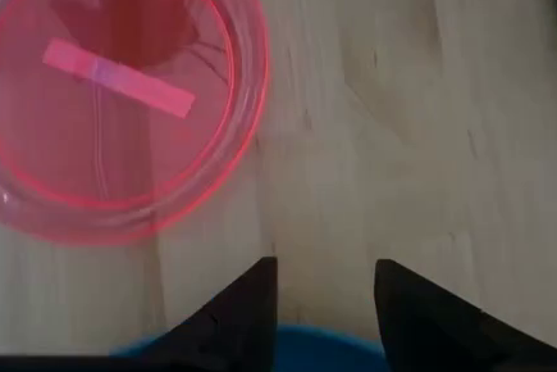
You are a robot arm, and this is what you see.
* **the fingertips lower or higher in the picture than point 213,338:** higher
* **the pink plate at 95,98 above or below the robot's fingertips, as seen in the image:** above
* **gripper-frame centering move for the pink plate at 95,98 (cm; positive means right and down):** -10.4, -3.9
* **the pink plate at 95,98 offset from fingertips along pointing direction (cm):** 10.2
